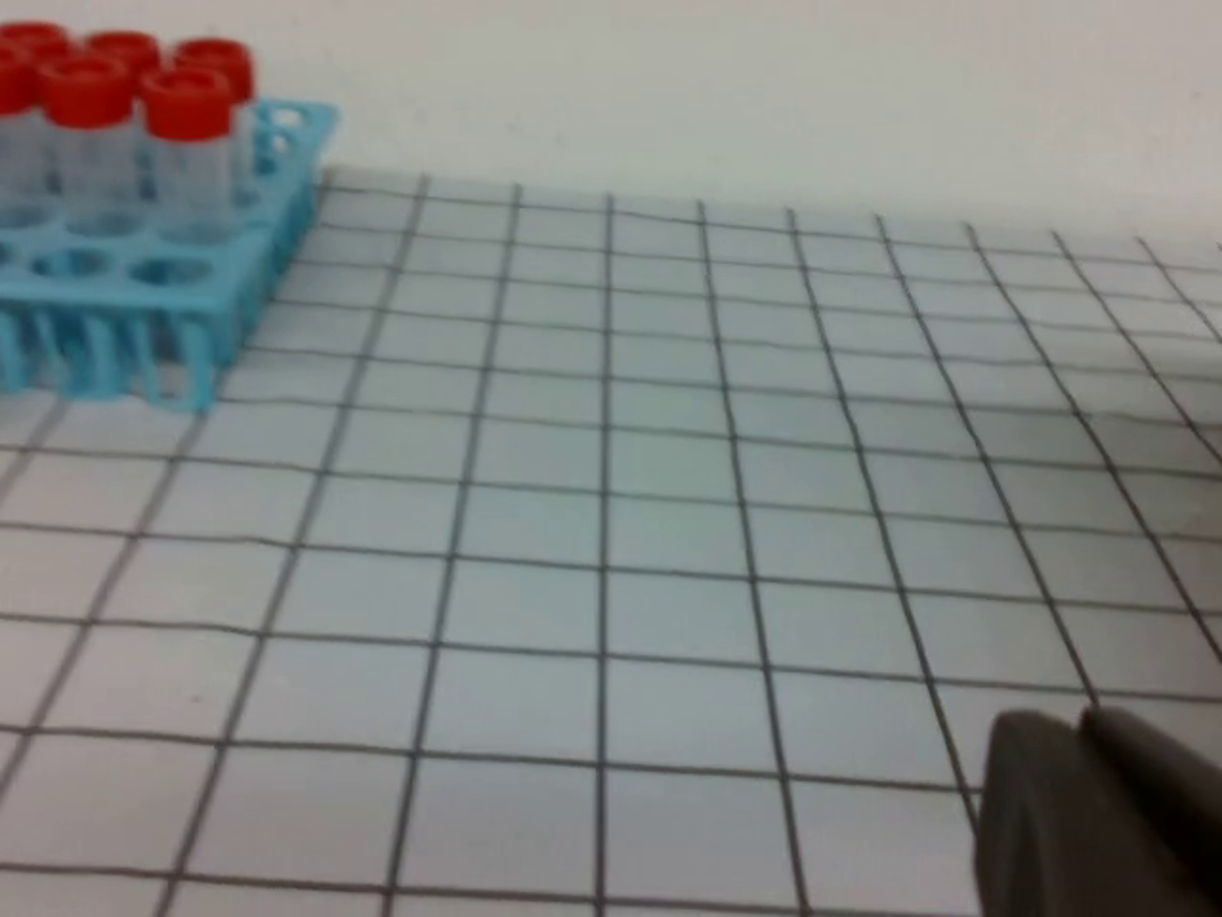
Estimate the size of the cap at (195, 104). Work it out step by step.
Real size: about 2.7 cm
Edge pixels: (146, 104), (231, 104)
Size in pixels = 231 - 146 = 85 px
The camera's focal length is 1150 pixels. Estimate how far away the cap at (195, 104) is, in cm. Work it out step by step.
Depth = focal length * real size / size in pixels = 1150 * 2.7 / 85 = 36.5 cm
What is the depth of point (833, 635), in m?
0.355
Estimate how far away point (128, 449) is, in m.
0.384
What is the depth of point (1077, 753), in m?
0.100
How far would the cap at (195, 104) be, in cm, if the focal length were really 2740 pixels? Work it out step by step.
Depth = focal length * real size / size in pixels = 2740 * 2.7 / 85 = 87.0 cm
